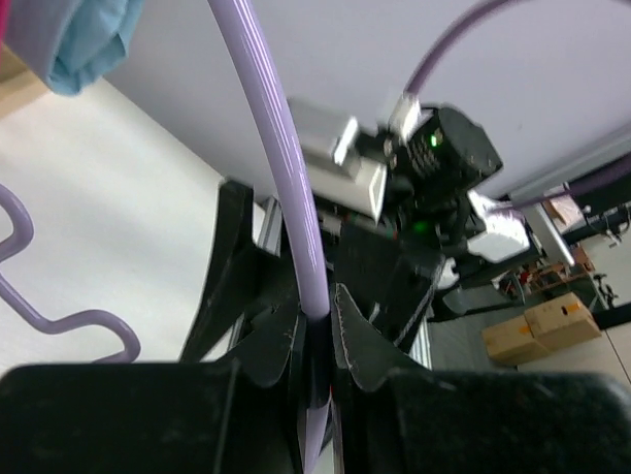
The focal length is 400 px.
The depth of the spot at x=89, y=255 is 50cm.
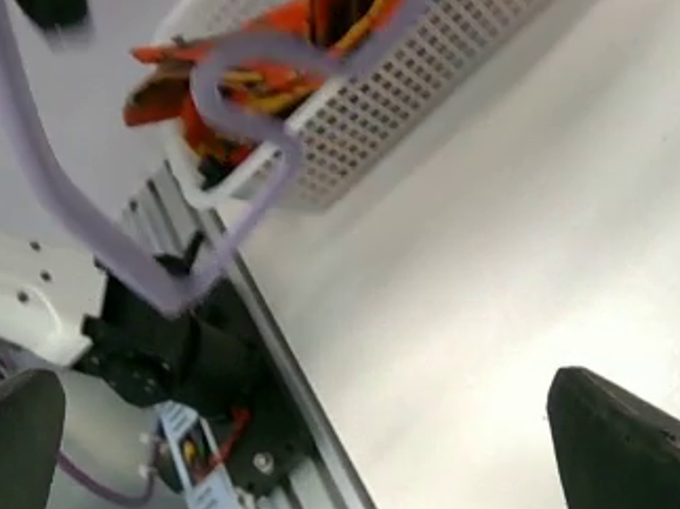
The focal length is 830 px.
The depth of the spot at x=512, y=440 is 46cm.
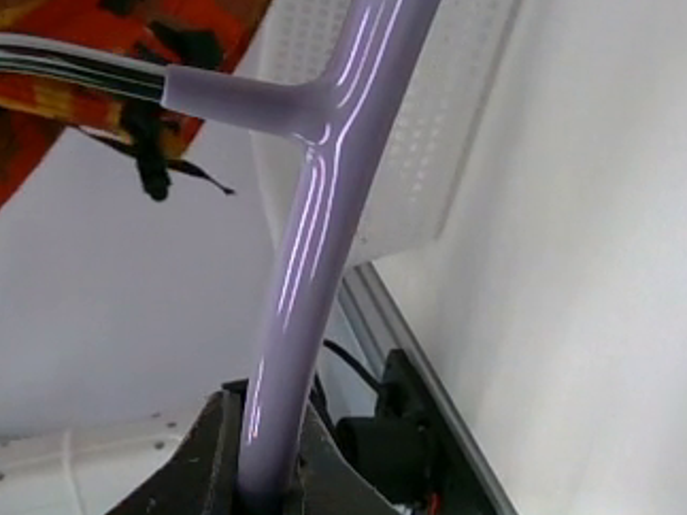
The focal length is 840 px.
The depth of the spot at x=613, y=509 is 40cm.
